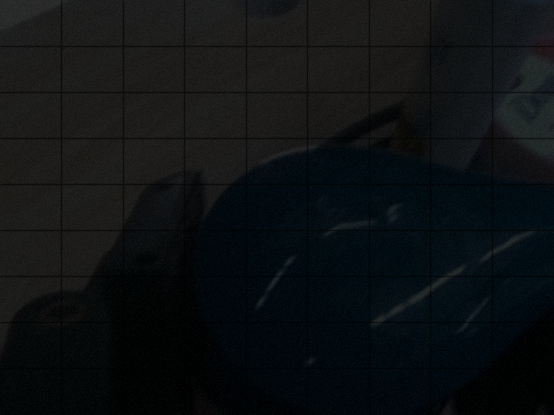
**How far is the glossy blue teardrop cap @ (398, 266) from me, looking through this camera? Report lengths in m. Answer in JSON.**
{"value_m": 0.073}

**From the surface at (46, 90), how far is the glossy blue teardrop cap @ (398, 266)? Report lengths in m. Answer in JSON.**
{"value_m": 0.338}

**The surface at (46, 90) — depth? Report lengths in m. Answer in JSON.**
{"value_m": 0.358}

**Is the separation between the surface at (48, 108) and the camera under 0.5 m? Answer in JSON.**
{"value": true}

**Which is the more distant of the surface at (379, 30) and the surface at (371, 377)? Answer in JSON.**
{"value": "surface at (379, 30)"}

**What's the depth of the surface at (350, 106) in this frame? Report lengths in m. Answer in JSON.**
{"value_m": 0.362}

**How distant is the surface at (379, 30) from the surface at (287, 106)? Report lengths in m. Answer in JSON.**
{"value_m": 0.101}

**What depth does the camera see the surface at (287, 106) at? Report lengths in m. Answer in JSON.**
{"value_m": 0.359}

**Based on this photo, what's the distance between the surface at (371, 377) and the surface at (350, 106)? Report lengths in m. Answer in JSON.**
{"value_m": 0.306}

